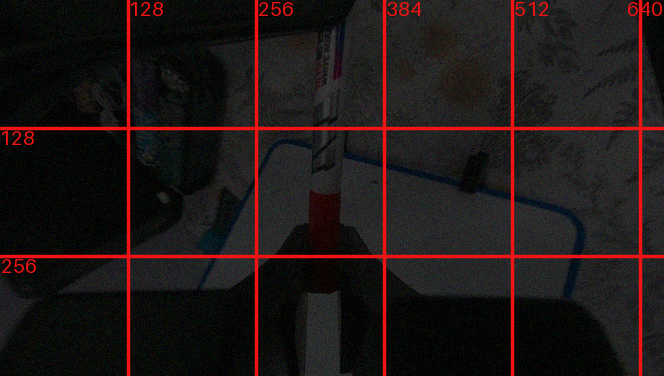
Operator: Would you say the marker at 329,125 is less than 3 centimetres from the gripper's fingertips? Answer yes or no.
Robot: no
